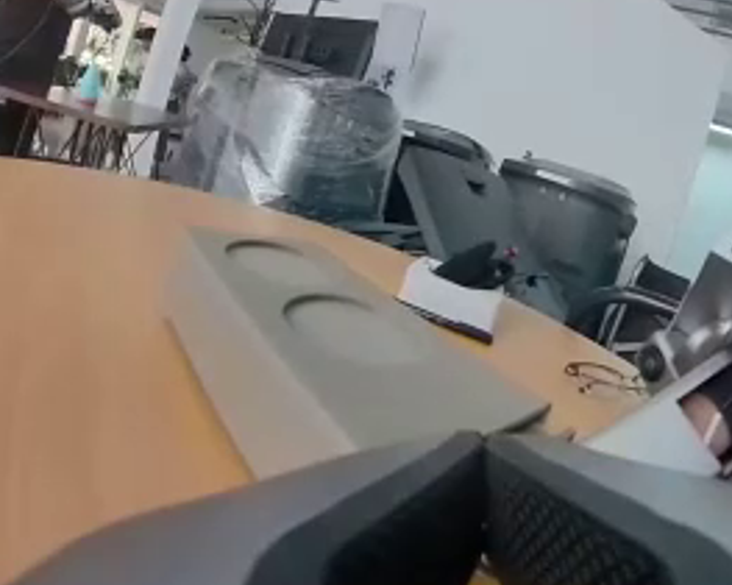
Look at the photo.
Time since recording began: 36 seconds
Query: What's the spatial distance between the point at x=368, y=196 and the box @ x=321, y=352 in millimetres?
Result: 1523 mm.
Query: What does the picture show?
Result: A tilted view of a wooden table holding a pale block with two round recesses, a pair of glasses and other items, with a plastic-wrapped object and grey bins behind it.
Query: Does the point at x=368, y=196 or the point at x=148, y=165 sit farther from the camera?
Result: The point at x=148, y=165.
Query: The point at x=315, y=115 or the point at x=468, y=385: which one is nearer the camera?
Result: The point at x=468, y=385.
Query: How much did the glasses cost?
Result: The photo can't show what the glasses cost.
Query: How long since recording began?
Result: 36 seconds
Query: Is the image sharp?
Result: No, the image is somewhat blurry and low in detail.
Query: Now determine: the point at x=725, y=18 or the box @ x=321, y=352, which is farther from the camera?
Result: The point at x=725, y=18.
